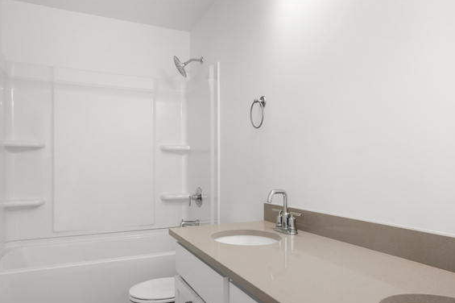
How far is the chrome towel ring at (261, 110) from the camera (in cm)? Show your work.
Edges: (261, 96), (257, 129)
Physical size ≈ 19.9 cm
Size in the image = sqrt((261 - 257)^2 + (129 - 96)^2) = 33 px
Focal length ≈ 350 px
Depth = focal length * physical size / size in the image = 350 * 19.9 / 33 = 211.1 cm
